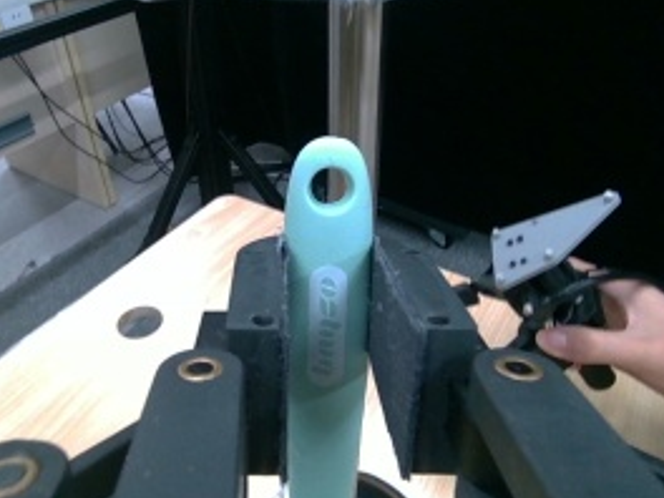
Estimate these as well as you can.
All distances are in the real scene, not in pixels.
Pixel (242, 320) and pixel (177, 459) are three centimetres apart.
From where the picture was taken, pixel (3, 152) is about one hundred forty-one centimetres away.
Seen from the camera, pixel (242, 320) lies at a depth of eight centimetres.
